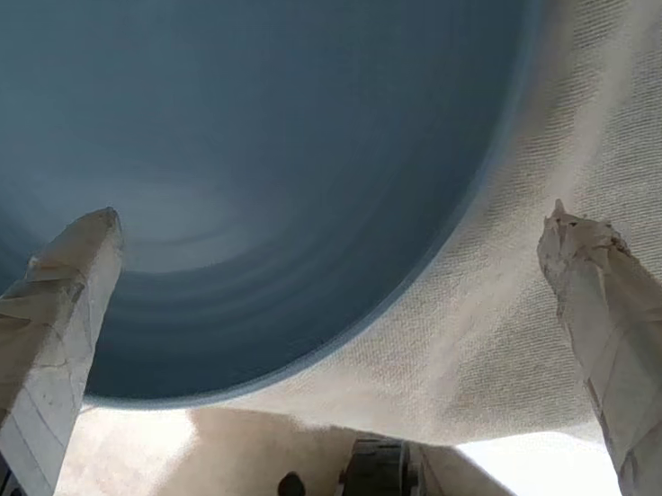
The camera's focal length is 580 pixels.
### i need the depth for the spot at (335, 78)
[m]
0.130 metres

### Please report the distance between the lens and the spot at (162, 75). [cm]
14.2 centimetres

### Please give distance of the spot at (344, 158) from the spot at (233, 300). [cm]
4.8 centimetres

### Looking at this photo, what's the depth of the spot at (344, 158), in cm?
13.5 centimetres

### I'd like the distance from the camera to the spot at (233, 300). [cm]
15.1 centimetres

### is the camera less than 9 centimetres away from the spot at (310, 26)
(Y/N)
N

